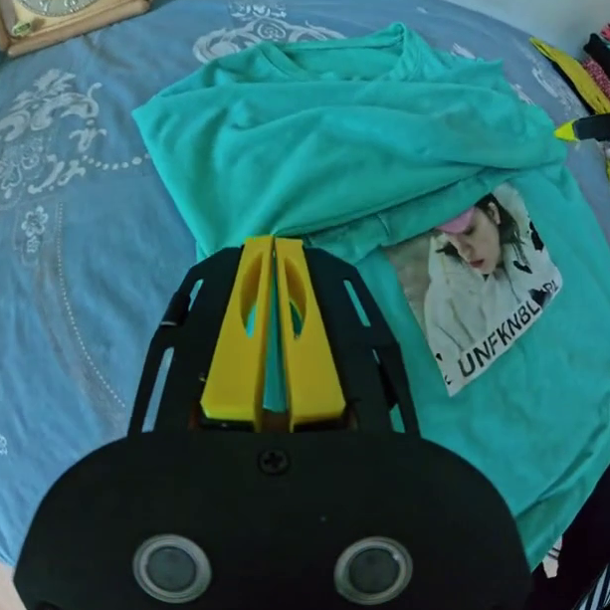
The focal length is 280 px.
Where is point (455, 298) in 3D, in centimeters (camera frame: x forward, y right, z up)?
(27.7, 15.9, 0.2)

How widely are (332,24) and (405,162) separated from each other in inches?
14.12

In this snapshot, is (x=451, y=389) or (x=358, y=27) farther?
(x=358, y=27)

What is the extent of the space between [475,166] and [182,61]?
44.9 cm

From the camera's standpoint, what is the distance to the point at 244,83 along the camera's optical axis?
277 millimetres

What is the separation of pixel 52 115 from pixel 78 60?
0.514 ft

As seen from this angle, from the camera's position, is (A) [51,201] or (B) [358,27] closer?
(A) [51,201]

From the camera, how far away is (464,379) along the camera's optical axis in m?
0.261

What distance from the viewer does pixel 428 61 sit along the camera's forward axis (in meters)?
0.331

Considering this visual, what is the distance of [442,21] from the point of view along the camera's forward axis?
0.417 metres

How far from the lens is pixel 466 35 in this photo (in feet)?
1.380

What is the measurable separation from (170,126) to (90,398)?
294 millimetres

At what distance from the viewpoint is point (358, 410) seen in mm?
69

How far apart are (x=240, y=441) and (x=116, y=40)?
62.9cm

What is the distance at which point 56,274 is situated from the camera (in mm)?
218

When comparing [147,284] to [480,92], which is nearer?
[147,284]

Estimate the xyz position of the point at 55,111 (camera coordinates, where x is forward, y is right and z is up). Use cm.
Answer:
(23.9, -37.5, 27.1)

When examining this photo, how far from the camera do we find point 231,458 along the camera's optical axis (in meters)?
0.053

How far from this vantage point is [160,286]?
9.32 inches

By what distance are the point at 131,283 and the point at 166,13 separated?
555mm

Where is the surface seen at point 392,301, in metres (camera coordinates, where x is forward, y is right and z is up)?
(0.258, 0.082, 0.002)
